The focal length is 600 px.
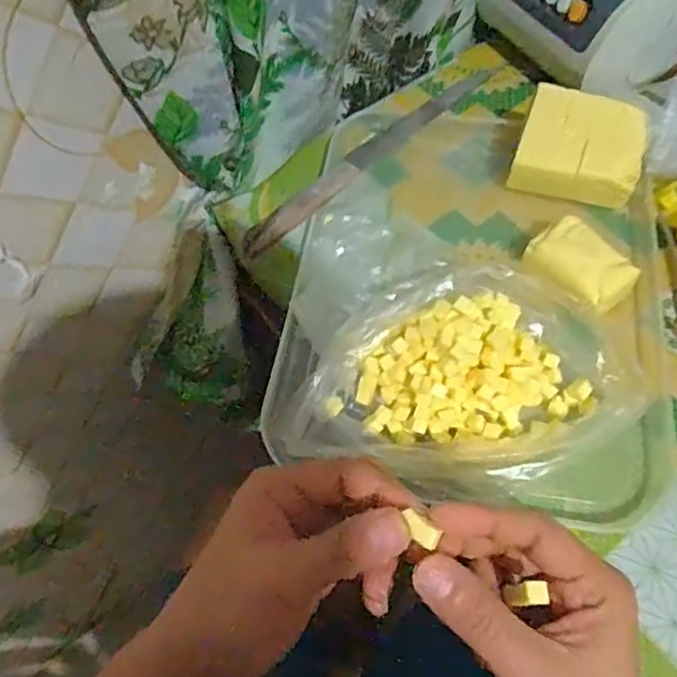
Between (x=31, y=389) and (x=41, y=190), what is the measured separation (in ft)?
0.653

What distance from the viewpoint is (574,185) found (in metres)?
0.430

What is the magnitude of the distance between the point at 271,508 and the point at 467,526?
0.086 meters

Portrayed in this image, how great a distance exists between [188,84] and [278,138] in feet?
0.389

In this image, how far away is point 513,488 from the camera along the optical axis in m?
0.341

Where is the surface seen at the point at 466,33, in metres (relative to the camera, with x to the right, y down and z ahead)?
(0.117, -0.280, 0.552)

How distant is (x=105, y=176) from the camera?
413 millimetres

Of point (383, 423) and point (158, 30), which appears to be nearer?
point (158, 30)

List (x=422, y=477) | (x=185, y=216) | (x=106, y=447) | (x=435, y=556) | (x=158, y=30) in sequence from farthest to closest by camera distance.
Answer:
(x=106, y=447), (x=185, y=216), (x=422, y=477), (x=158, y=30), (x=435, y=556)

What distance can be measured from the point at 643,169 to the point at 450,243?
14.8 centimetres

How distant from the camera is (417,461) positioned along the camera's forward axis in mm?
347

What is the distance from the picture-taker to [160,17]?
11.23 inches

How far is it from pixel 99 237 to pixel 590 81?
0.388 meters

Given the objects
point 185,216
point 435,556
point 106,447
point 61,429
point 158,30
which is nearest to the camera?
point 435,556

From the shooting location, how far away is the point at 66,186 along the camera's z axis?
15.64 inches

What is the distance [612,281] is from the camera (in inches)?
15.25

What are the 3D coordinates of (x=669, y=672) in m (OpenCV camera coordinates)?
(0.169, 0.171, 0.308)

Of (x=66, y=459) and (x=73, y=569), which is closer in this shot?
(x=66, y=459)

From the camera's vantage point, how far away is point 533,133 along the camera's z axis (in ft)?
1.406

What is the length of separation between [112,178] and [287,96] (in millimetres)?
134

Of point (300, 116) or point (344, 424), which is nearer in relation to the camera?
point (344, 424)

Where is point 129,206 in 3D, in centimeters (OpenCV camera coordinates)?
(-15.4, -9.7, 44.4)

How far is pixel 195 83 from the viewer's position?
327 millimetres
